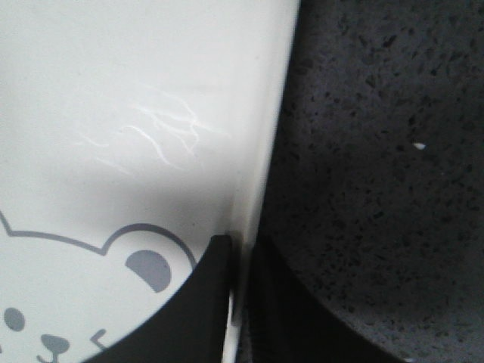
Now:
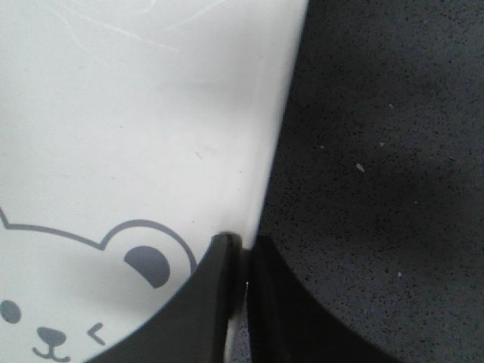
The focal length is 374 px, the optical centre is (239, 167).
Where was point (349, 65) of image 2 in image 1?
out of view
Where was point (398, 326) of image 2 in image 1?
out of view
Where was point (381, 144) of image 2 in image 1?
out of view
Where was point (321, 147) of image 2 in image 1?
[418, 147]
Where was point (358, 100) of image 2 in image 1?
out of view
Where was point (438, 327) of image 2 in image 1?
out of view
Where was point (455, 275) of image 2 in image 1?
out of view
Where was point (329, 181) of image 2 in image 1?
[431, 226]
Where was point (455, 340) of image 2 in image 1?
out of view
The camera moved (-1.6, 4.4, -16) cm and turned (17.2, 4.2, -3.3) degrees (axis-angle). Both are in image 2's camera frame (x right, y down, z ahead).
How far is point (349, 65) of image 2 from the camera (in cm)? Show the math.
In image 1: out of view, so can't triangulate
Depth by eye ≈ 26.8 cm
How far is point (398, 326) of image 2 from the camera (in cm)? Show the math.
In image 1: out of view, so can't triangulate
Depth by eye ≈ 25.9 cm
